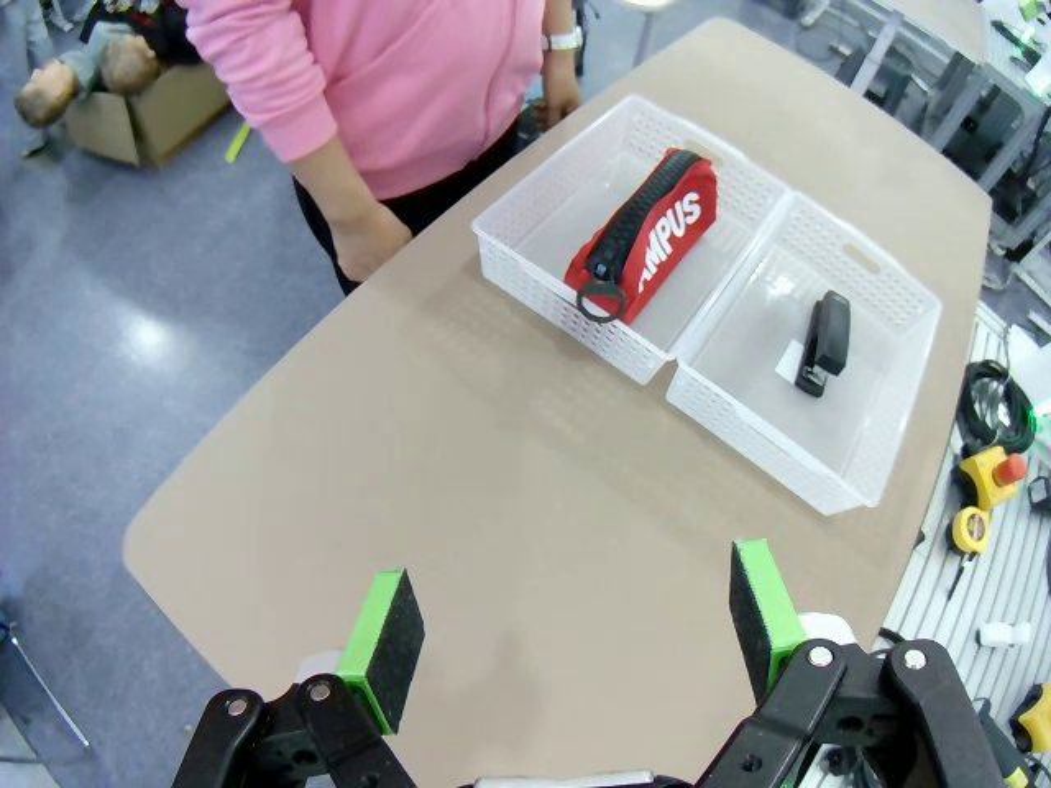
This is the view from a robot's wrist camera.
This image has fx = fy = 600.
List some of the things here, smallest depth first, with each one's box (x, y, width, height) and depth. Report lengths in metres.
1. red pencil case: [565, 148, 153, 175], 0.494 m
2. black stapler: [795, 291, 56, 106], 0.522 m
3. white plastic basket: [667, 194, 274, 320], 0.537 m
4. white plastic basket: [473, 95, 315, 289], 0.601 m
5. yellow tape measure: [951, 506, 39, 49], 0.625 m
6. white wristwatch: [544, 26, 39, 27], 0.727 m
7. black coiled cable: [957, 360, 78, 96], 0.729 m
8. cardboard box: [64, 64, 166, 102], 1.604 m

